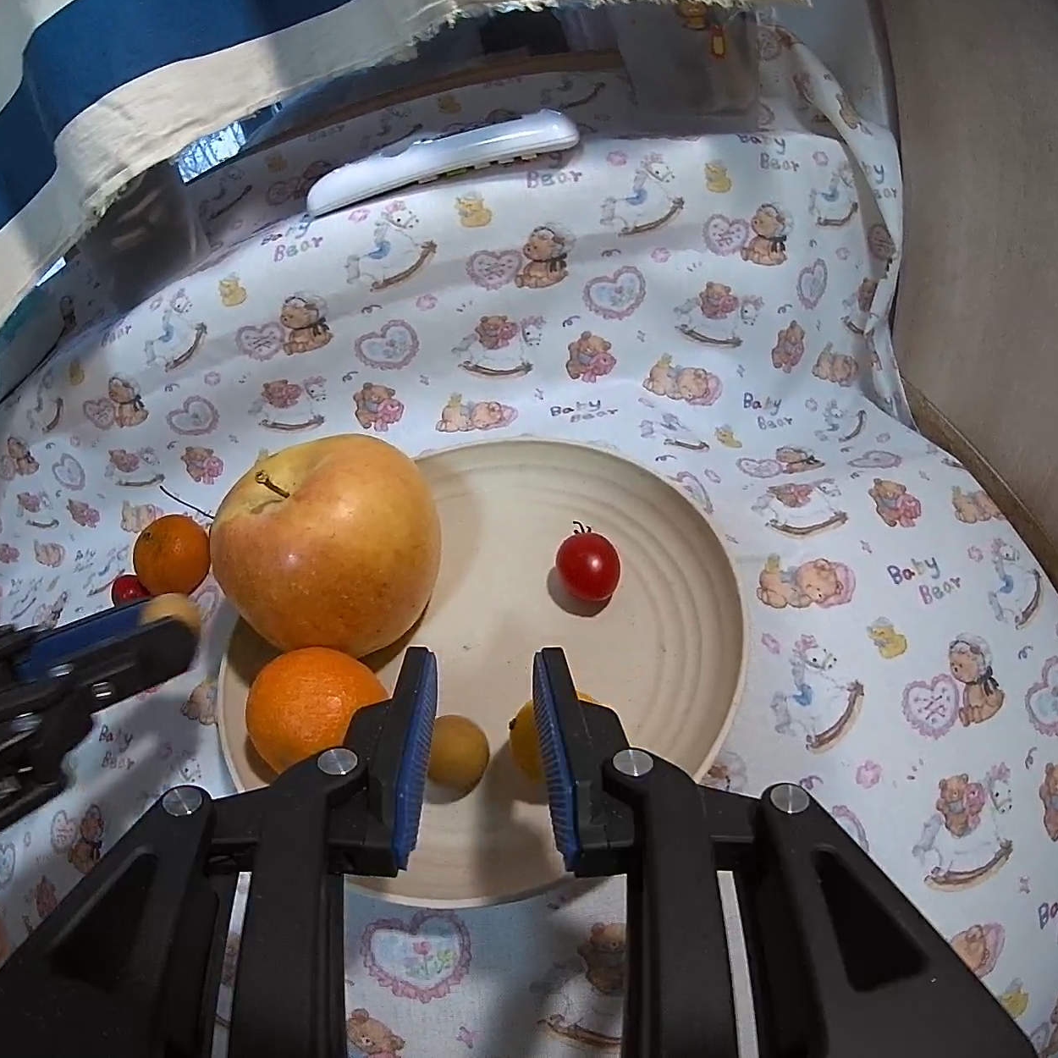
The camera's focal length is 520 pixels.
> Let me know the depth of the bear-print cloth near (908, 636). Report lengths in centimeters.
15.4 centimeters
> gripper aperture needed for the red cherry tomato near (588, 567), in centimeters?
2.4 centimeters
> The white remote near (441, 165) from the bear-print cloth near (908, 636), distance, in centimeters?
29.1 centimeters
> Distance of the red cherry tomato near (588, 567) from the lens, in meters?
0.185 meters
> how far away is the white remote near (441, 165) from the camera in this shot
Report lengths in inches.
8.0 inches
